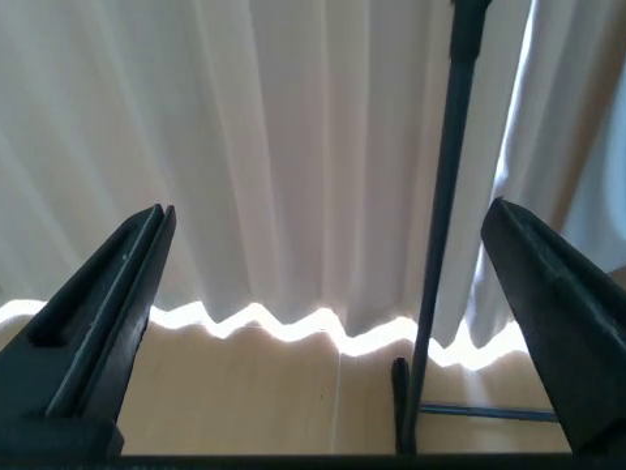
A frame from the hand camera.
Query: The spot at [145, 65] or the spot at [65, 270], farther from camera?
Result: spot at [65, 270]
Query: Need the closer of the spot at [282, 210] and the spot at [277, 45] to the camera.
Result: spot at [277, 45]
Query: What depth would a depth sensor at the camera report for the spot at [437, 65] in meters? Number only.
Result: 0.635
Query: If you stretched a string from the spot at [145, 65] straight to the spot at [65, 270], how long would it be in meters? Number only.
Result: 0.589
